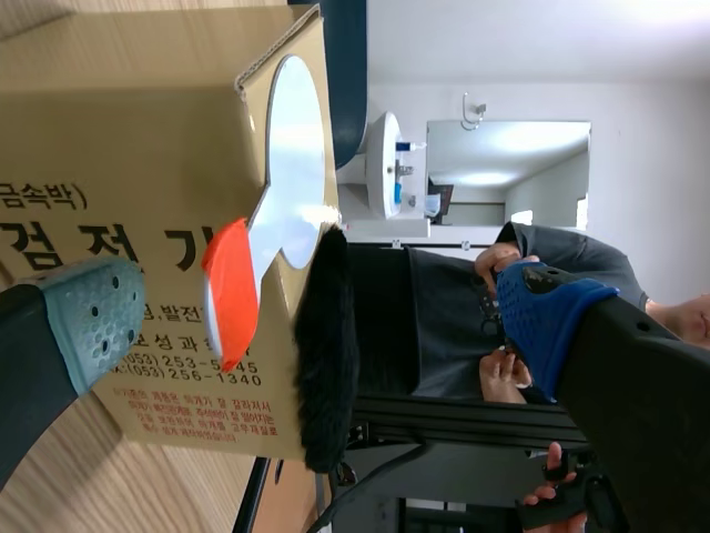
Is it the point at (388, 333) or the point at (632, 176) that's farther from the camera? the point at (632, 176)
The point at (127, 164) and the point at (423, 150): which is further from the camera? the point at (423, 150)
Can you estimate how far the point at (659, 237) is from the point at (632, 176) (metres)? about 0.36 m
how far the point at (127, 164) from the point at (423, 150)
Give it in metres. about 2.48 m
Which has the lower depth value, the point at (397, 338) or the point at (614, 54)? the point at (397, 338)
